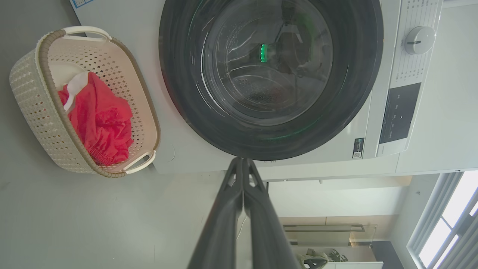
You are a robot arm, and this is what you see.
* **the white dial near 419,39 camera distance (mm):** 318
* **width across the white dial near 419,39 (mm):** 54
